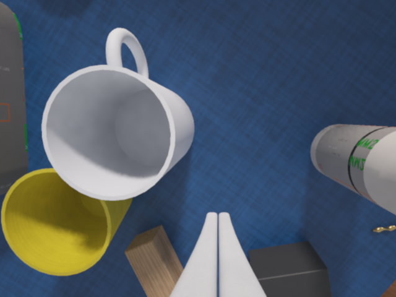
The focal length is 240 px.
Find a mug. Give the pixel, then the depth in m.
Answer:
(115, 126), 0.272 m

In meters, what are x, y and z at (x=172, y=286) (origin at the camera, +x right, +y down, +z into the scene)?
(-0.026, 0.143, 0.253)

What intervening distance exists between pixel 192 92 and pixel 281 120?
3.98 inches

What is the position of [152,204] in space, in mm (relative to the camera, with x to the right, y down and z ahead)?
(-52, 65, 283)

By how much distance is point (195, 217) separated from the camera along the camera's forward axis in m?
0.28

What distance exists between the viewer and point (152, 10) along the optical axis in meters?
0.26

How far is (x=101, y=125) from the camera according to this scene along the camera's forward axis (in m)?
0.24

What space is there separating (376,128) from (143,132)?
21.7 centimetres

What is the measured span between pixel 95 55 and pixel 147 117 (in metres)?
0.09

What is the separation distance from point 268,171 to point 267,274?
0.339 ft

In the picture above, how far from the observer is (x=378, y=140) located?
15.4cm

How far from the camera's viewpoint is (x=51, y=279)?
1.013 feet

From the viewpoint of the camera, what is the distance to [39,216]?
23.7 cm

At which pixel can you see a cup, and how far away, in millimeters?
(58,223), 251 millimeters

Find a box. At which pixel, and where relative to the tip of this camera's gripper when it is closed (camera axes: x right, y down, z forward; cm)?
(291, 271), offset (7.6, 6.9, 6.6)

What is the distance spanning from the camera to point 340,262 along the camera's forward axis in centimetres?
26.9

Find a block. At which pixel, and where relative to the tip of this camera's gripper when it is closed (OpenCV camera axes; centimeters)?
(154,262), offset (-5.7, 6.9, 9.1)

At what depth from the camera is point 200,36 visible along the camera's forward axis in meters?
0.25
